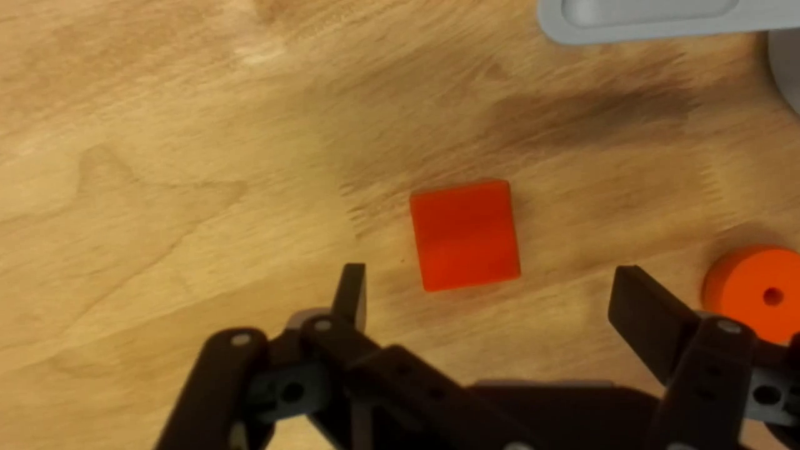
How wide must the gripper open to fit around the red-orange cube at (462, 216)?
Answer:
About 3.2 cm, judging by the image.
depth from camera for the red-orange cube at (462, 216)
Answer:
The red-orange cube at (462, 216) sits about 14.7 cm away.
